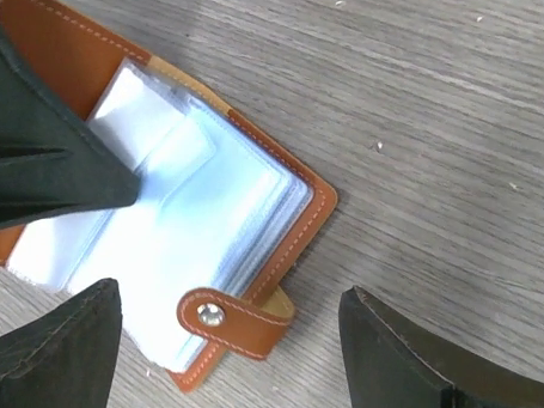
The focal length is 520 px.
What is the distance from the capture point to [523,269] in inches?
6.51

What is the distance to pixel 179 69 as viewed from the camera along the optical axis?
0.219m

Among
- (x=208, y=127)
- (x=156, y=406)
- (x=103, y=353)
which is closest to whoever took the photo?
(x=103, y=353)

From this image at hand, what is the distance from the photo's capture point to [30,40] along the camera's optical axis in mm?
167

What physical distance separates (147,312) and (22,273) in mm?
53

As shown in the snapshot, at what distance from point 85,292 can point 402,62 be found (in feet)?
0.420

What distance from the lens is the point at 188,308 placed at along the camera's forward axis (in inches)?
6.69

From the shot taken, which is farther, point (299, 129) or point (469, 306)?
point (299, 129)

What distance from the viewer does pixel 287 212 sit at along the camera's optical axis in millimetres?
184

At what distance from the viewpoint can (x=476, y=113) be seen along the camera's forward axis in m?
0.173

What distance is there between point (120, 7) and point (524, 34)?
164mm

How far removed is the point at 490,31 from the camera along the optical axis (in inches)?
6.78

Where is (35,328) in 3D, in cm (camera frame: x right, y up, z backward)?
(-4.9, -2.6, -10.2)

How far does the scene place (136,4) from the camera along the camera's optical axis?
230mm

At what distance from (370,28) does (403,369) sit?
13.2cm

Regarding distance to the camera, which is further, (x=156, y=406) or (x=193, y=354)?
(x=156, y=406)

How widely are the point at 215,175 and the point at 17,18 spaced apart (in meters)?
0.082

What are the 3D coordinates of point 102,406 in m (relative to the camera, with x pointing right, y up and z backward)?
(-0.043, -0.051, -0.124)

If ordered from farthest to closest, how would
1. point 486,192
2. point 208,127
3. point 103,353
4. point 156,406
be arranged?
point 156,406, point 208,127, point 486,192, point 103,353

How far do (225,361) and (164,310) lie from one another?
0.034m

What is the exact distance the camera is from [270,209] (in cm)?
18.3

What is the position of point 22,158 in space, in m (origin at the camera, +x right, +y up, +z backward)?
(-0.081, 0.015, -0.163)

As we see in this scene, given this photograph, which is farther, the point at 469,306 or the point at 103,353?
the point at 469,306
